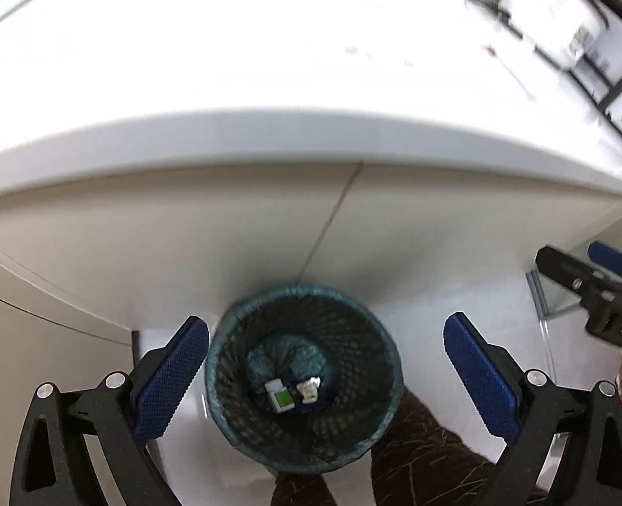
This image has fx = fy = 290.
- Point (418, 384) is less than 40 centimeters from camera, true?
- no
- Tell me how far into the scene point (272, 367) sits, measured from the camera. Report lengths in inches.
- Approximately 24 inches.
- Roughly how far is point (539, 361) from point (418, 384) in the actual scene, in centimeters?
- That's roughly 74 centimeters.
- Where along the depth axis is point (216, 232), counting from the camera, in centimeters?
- 25 centimeters or so.
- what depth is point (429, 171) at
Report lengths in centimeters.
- The depth is 21 centimeters.
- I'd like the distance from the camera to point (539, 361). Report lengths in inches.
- It's roughly 40 inches from the lens.
